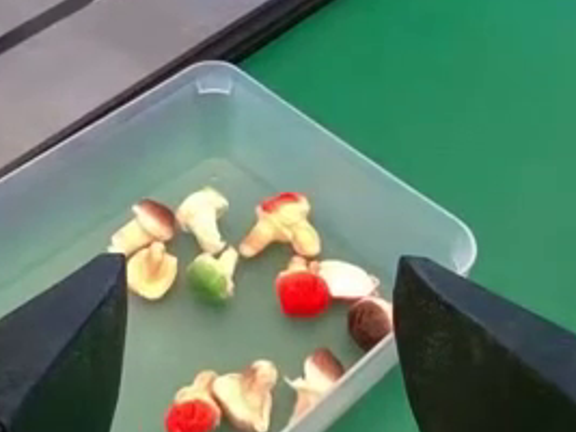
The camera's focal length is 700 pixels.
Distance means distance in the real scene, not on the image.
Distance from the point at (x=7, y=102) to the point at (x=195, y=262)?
Around 147.5 cm, point to point.

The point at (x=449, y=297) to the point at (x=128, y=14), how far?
Just about 194.0 cm.

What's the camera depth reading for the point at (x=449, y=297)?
Roughly 9.2 cm from the viewpoint.

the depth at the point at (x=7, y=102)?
About 165.4 cm.

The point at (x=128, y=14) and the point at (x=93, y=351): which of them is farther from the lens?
The point at (x=128, y=14), by depth.

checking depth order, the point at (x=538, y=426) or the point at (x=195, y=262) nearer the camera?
That's the point at (x=538, y=426).

